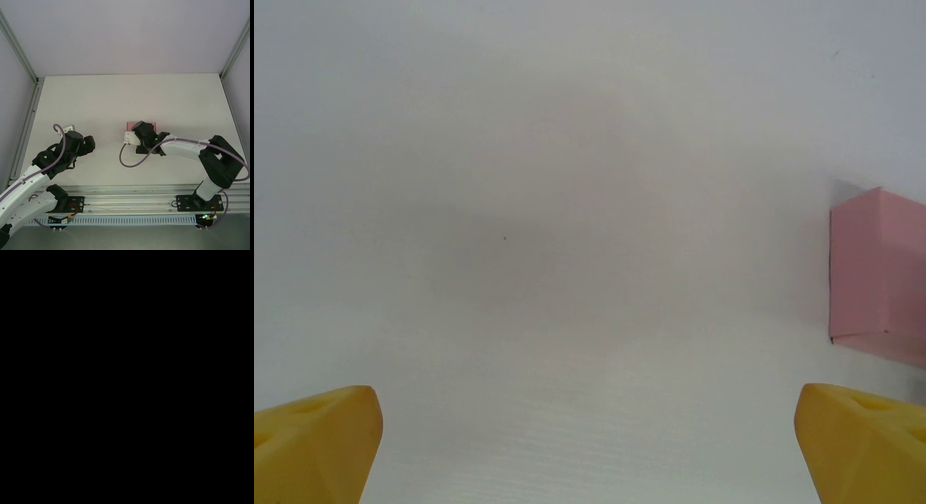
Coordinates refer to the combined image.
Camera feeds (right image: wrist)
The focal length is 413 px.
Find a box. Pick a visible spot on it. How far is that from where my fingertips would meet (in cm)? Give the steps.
Where the fingertips would meet: at (594, 405), depth ≈ 9.3 cm
Box: at (878, 273), depth ≈ 25.8 cm
Ahead = object depth - fingertip depth = 25.8 - 9.3 = 16.5 cm
Right of the fingertips ≈ 18.3 cm
Down from the fingertips ≈ -2.1 cm
Straight-line distance = √(ahead² + right² + down²) = √(16.5² + 18.3² + (-2.1)²) = 24.7 cm
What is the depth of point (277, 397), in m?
0.20
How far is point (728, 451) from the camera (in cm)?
24.3
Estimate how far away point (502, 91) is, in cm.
27.5
